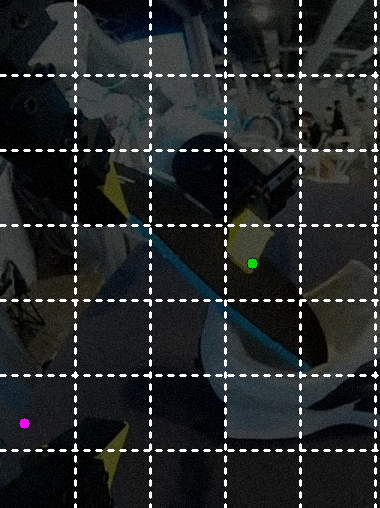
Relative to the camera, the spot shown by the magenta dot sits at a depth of 24.4 cm.
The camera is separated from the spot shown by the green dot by 16.5 cm.
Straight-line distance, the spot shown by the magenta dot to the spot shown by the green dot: 33.0 cm.
